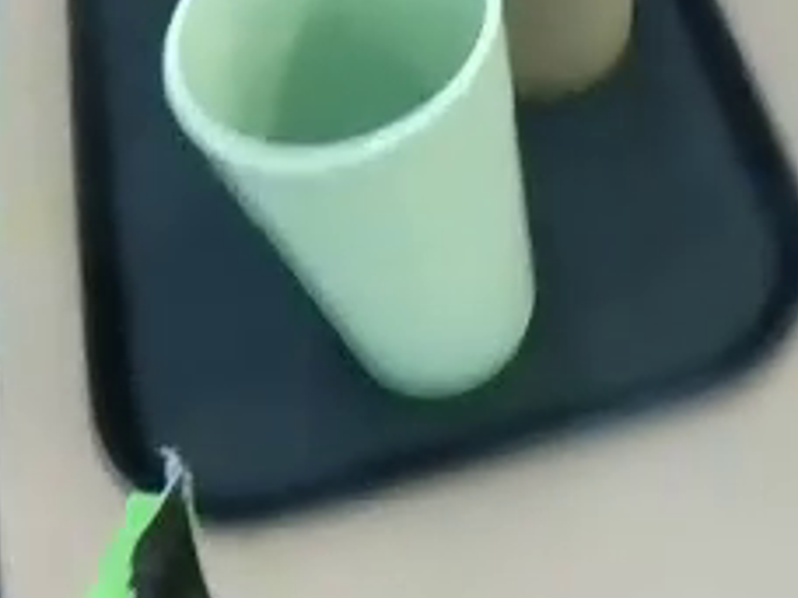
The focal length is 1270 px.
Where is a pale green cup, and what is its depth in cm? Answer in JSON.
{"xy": [334, 57], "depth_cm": 37.6}
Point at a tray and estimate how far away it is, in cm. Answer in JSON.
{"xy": [670, 215], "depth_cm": 45.5}
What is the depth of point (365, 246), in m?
0.333
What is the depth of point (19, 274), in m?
0.479
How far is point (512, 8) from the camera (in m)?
0.445
